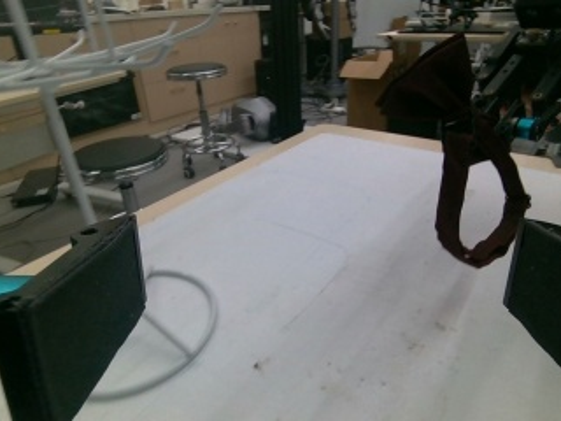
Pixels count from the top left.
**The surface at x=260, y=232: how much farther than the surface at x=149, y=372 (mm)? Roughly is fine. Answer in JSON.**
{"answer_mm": 159}

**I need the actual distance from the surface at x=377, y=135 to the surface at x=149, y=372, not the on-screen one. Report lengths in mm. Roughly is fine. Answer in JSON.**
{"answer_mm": 630}

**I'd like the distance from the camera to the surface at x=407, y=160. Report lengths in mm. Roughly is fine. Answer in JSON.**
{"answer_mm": 598}

